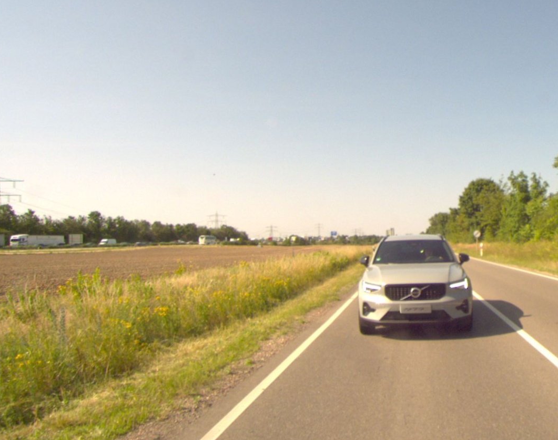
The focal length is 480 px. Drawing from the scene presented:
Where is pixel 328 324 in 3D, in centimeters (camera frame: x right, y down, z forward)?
(108, 210, 962)

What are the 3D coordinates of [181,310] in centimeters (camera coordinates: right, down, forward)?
(-165, 174, 996)

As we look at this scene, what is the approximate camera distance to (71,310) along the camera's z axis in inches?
380

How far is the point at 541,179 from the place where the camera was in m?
35.1

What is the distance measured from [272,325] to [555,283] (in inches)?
396

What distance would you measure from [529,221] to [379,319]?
111 feet

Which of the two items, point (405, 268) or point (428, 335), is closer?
point (428, 335)

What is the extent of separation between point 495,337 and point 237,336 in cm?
486

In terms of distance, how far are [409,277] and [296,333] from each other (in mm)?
2479

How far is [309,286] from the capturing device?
1800cm

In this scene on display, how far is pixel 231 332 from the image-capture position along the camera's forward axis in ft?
30.7

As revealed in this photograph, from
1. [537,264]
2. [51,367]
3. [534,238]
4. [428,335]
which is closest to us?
[51,367]

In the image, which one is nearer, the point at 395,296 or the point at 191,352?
the point at 395,296

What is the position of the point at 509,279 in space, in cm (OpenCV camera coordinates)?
(874, 224, 1651)

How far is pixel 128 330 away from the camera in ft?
27.0

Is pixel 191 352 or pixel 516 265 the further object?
pixel 516 265

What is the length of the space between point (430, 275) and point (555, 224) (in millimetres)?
26961

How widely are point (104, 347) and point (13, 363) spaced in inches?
42.9

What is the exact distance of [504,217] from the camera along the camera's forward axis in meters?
43.4

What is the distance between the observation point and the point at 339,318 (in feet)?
33.7

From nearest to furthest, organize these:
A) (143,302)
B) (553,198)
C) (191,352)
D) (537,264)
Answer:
1. (191,352)
2. (143,302)
3. (537,264)
4. (553,198)

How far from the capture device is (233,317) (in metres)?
11.3

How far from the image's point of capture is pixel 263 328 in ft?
33.2
